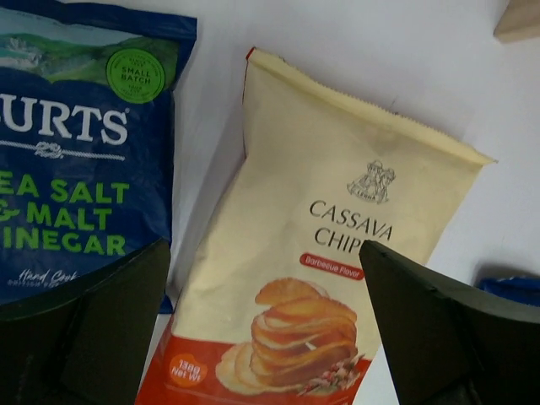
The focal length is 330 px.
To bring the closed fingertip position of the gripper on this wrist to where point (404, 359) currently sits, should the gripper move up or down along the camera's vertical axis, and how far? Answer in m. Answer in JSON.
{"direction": "down", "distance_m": 0.029}

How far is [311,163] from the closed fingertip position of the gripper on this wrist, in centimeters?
7.3

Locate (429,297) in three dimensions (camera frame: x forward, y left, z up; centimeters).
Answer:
(8.8, -4.2, -2.5)

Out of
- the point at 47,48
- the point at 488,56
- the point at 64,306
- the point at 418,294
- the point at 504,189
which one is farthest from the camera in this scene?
the point at 504,189

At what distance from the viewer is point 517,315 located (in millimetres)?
66

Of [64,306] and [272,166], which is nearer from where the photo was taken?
[64,306]

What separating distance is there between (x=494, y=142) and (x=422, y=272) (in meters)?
0.24

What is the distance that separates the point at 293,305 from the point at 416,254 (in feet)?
0.32

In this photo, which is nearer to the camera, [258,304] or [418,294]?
[418,294]

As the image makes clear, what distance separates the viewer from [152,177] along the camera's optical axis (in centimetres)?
20.1

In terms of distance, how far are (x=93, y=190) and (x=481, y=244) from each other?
1.074 feet

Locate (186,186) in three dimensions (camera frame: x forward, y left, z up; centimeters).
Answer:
(23.1, 5.9, 1.3)

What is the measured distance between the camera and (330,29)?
22.5 cm

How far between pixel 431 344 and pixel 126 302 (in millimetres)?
90

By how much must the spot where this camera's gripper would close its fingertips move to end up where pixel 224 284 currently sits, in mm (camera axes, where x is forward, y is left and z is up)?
(65, 29, -32)

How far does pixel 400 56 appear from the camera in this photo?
9.50 inches

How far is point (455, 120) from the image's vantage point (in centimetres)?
26.6

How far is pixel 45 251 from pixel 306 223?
0.528 ft

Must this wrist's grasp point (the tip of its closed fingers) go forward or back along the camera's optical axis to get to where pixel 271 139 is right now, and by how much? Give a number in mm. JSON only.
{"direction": "forward", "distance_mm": 42}

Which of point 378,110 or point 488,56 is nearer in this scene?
point 378,110

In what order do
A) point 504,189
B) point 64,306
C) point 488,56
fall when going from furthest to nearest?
point 504,189 > point 488,56 > point 64,306

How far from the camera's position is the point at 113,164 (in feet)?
0.63

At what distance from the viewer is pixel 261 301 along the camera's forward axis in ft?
0.72

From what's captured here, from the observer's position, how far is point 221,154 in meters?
0.23

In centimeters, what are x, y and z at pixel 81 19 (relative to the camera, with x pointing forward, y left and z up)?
(17.6, 10.3, 10.1)

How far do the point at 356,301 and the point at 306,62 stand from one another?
17.2cm

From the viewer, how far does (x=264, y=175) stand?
0.644ft
